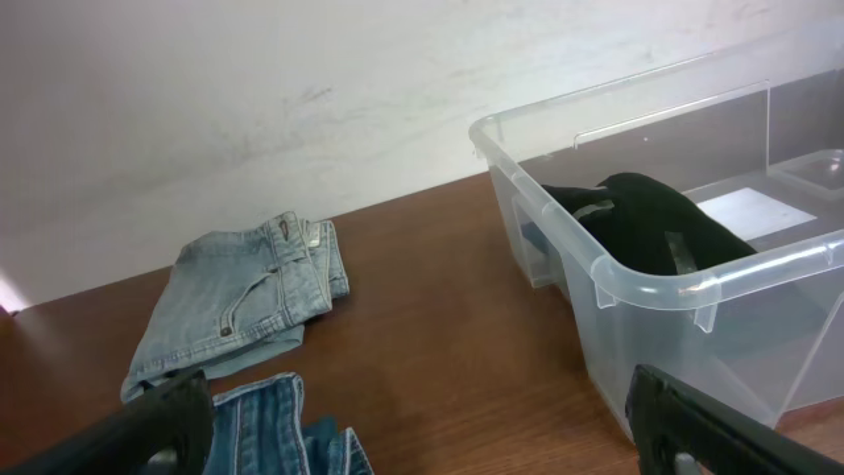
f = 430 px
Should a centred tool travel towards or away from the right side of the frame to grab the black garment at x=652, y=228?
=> towards
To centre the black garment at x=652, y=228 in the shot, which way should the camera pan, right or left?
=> right
